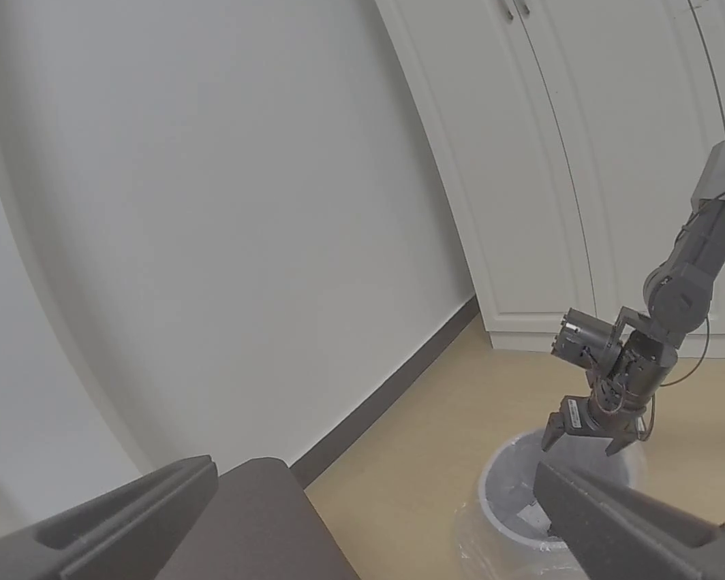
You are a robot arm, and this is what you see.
Q: How much distance separates the camera from point <125, 314> in millimeters? Leave out the unit.
A: 660
Q: Which is nearer to the camera, would you say: point <496, 285> or point <164, 207>?
A: point <164, 207>
Q: Point <524, 556> nearer to the lens than point <351, 554>? Write 1 for yes and 0 for no.
A: 1
Q: What's the distance between point <164, 207> and point <521, 54> in millimeters? Leave out the unit.
A: 948
Q: Camera-to-point <521, 54> range in millimeters? Leave out the unit.
A: 750
